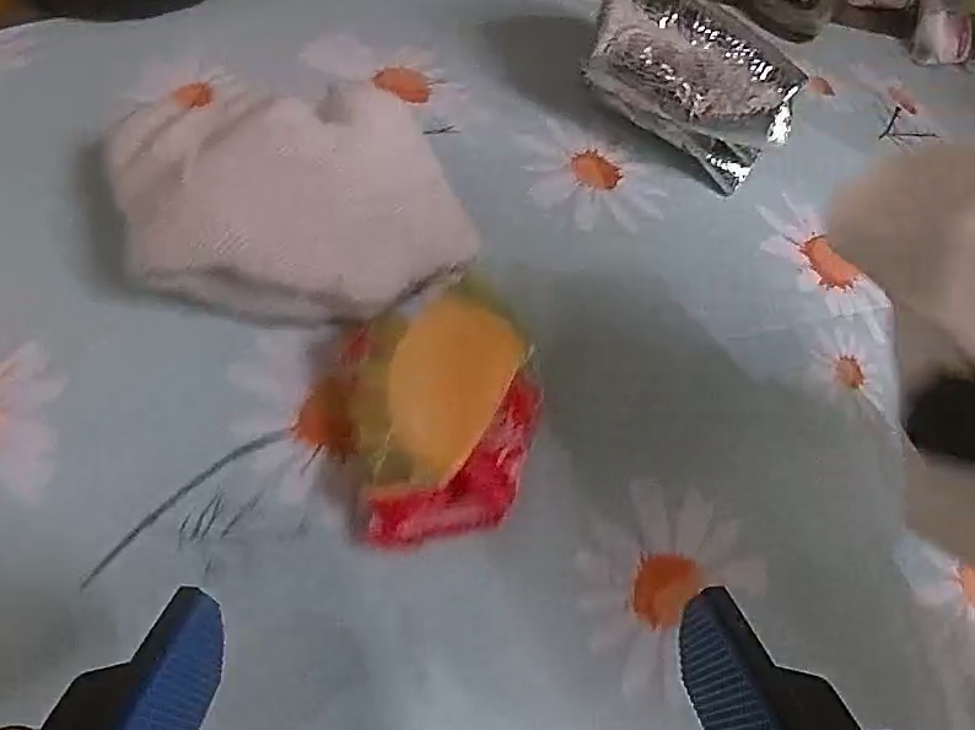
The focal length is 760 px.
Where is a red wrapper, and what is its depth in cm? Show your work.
Location: (477, 497)
Edges: (386, 549), (535, 427)
Apparent size = sqrt((535 - 386)^2 + (549 - 427)^2) = 193 px
Physical size: about 4.7 cm
Distance from the camera = focal length * physical size / apparent size = 760 * 4.7 / 193 = 18.5 cm
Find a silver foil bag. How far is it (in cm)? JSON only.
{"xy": [682, 65], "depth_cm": 23.3}
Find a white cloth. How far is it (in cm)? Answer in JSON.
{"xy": [292, 209], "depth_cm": 17.5}
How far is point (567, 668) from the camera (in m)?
0.18
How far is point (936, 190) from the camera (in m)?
0.13
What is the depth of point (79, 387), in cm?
17.8
